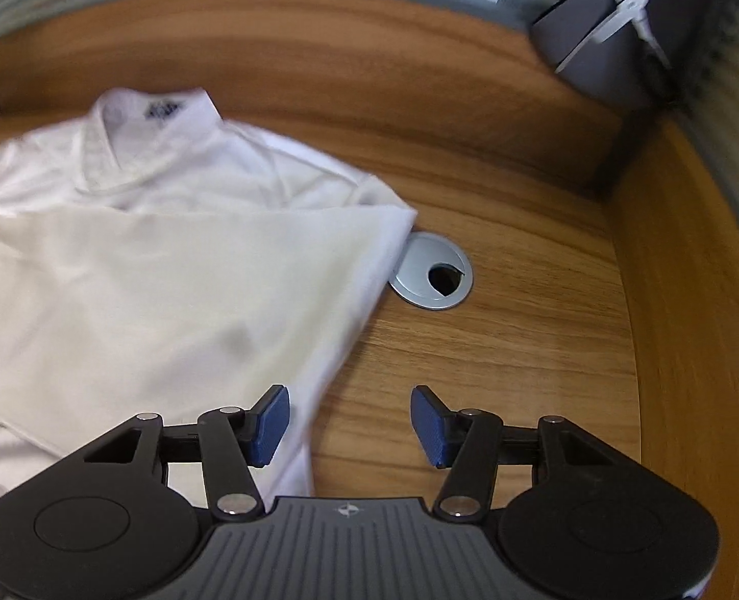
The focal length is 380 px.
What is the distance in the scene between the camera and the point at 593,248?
0.264 metres

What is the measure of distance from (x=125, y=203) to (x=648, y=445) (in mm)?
399

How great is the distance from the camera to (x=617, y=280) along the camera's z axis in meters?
0.249

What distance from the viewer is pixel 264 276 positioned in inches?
8.19

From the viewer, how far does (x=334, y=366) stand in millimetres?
183

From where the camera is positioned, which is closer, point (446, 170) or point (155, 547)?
point (155, 547)

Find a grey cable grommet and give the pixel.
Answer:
(432, 278)

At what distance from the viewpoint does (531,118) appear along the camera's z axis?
0.916 ft

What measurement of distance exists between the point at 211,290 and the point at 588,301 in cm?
24.3

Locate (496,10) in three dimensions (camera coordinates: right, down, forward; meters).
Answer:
(0.101, -0.220, 0.220)

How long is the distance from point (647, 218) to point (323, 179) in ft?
0.836

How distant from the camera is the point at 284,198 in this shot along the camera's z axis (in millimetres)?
242

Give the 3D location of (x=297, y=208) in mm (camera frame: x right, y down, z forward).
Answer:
(-46, -58, 237)

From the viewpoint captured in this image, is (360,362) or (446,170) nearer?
(360,362)

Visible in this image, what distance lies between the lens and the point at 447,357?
0.680 ft

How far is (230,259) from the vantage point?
21.4 centimetres

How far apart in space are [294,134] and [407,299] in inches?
6.84

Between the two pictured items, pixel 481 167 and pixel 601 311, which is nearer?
pixel 601 311
